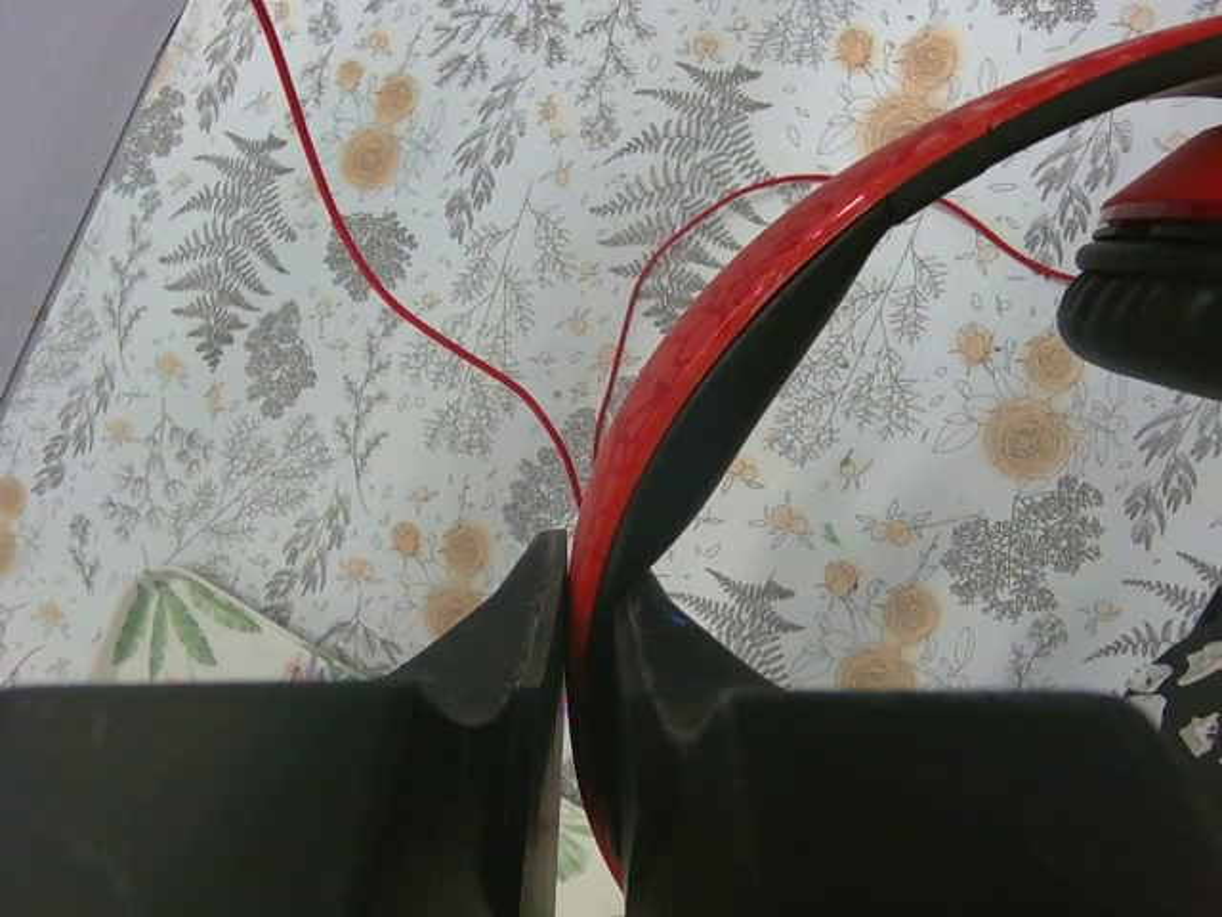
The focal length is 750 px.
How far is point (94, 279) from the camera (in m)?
0.514
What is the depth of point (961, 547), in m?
0.384
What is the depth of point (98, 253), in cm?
51.3
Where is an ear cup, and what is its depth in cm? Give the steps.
Location: (1138, 316)
Edges: (1139, 224), (1139, 377)
Span in pixels = 377 - 224 = 153 px
True span ≈ 2.4 cm
Depth = focal length · true span / span in pixels = 750 · 2.4 / 153 = 11.8 cm
